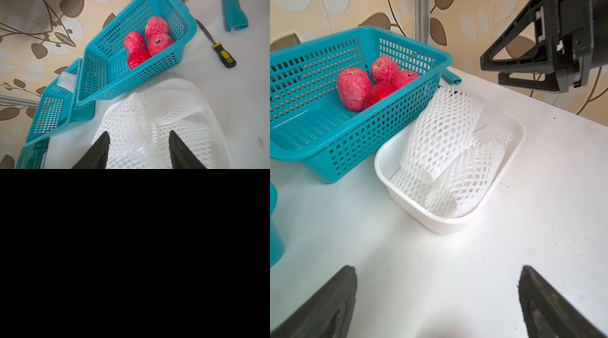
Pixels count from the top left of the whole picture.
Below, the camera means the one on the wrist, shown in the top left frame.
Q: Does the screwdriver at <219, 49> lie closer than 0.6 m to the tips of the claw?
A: Yes.
